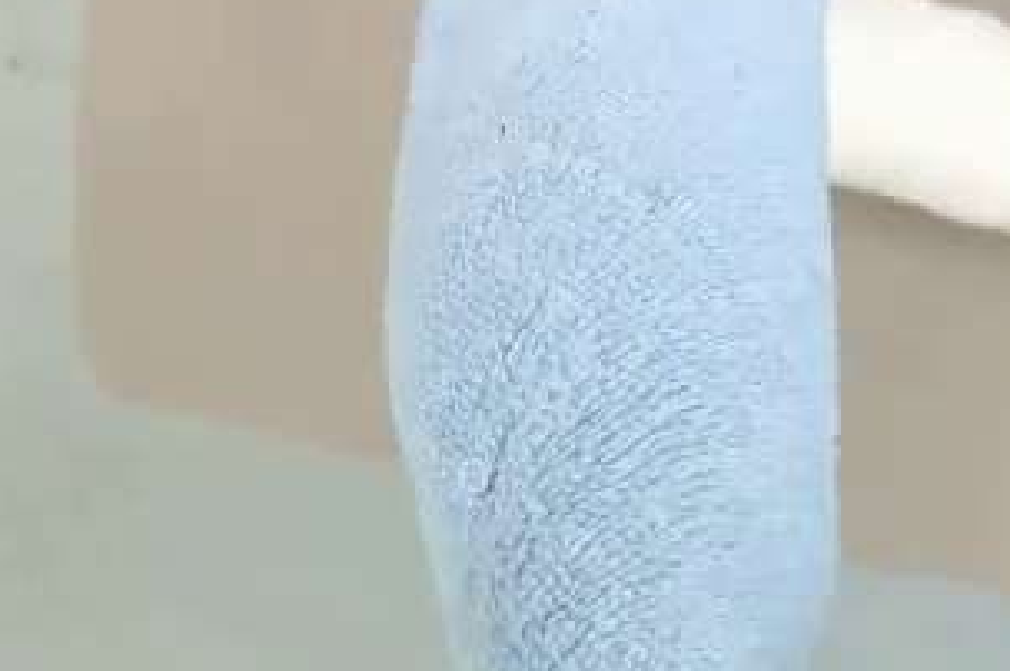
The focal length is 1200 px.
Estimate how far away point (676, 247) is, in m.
0.127
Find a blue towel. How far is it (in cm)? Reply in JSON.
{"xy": [612, 317], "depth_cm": 12.6}
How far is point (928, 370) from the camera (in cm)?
52.9
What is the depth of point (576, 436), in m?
0.123
